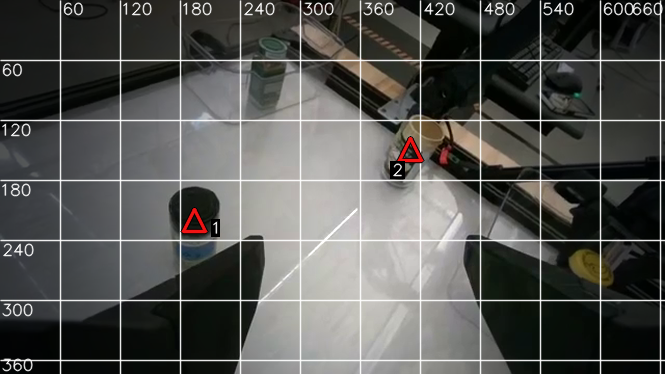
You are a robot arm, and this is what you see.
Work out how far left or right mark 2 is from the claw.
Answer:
0.10 m to the right.
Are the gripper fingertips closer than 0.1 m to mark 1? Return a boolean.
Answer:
False
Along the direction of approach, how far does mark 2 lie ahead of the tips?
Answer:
0.41 m.
